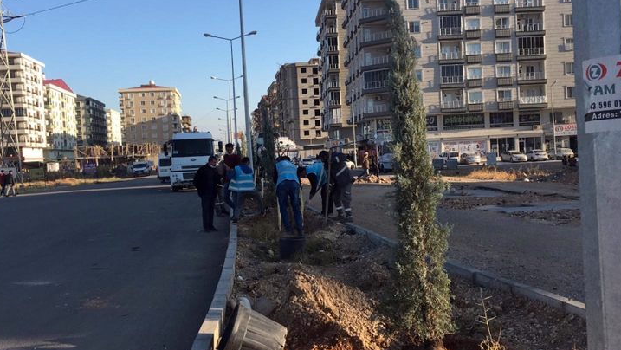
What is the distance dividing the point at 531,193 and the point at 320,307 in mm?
13972

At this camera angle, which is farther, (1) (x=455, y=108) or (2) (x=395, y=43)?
(1) (x=455, y=108)

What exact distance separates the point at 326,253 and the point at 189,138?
19.2m

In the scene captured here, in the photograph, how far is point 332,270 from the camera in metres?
6.93

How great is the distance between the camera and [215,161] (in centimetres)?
1250

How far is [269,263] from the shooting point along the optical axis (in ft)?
25.0

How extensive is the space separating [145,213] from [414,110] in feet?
45.6

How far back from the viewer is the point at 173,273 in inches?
302

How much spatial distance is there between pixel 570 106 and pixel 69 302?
2718 inches

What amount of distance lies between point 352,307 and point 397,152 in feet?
6.30

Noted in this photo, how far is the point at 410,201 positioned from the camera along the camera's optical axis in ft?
12.5

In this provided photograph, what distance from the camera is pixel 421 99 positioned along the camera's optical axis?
12.3ft

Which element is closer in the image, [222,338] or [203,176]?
[222,338]

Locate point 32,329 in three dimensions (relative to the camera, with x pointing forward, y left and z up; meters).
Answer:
(5.29, 2.77, -1.54)

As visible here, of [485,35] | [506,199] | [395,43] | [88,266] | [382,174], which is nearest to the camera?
[395,43]

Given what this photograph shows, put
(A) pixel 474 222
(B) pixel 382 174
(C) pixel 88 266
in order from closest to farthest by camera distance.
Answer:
(C) pixel 88 266, (A) pixel 474 222, (B) pixel 382 174

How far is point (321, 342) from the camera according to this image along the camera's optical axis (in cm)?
429

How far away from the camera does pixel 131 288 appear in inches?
270

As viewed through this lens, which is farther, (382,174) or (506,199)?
(382,174)

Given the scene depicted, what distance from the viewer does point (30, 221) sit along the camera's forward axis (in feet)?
49.6

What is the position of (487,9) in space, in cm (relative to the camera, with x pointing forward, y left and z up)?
(6372, -2128, 1998)

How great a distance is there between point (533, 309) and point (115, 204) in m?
18.4

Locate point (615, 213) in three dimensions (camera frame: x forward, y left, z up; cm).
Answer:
(256, -147, -19)
